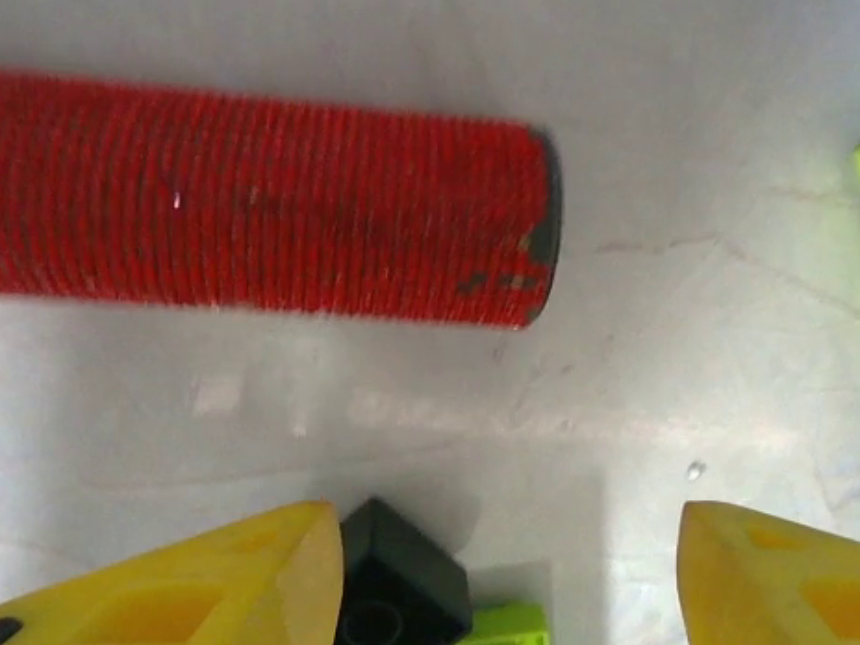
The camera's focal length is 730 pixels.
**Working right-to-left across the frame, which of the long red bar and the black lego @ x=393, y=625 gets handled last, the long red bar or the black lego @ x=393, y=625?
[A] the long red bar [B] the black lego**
[A] the long red bar

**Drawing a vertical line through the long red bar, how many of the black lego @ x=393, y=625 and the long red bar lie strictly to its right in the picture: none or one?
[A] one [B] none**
[A] one

